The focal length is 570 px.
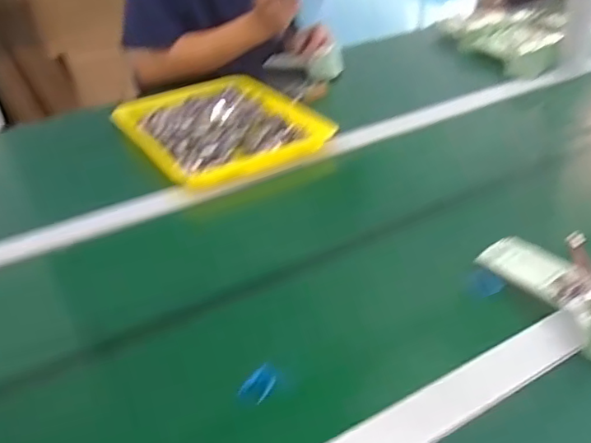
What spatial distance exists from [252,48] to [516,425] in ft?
2.677

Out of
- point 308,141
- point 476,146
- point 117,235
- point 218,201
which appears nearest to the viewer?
point 117,235

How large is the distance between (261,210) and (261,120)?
17.6 cm

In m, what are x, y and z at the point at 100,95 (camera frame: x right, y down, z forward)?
(-0.724, -0.468, 2.102)

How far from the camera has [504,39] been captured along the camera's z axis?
107.1 cm

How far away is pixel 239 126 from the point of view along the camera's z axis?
0.870 meters

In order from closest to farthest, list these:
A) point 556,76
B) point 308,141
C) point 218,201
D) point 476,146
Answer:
point 218,201, point 308,141, point 556,76, point 476,146

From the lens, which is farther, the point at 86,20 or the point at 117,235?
the point at 86,20

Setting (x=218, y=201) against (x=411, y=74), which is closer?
(x=218, y=201)

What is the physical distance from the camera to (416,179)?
1131 mm

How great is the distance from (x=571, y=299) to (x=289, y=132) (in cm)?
47.7

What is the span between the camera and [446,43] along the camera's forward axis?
46.30 inches

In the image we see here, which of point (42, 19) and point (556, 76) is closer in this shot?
point (556, 76)

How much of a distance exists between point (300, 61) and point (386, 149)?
0.236m

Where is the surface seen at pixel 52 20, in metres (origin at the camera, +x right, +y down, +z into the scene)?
(-0.839, -0.694, 1.957)

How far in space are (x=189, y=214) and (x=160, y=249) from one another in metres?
0.058

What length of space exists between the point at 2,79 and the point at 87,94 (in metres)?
0.301

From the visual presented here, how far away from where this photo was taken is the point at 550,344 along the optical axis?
0.475 m

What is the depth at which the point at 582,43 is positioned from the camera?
102.6cm

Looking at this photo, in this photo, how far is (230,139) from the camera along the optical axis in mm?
834

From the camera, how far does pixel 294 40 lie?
1140 millimetres

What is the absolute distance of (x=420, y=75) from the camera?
3.908 feet

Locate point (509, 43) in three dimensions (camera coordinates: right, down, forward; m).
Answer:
(0.402, -0.334, 1.065)
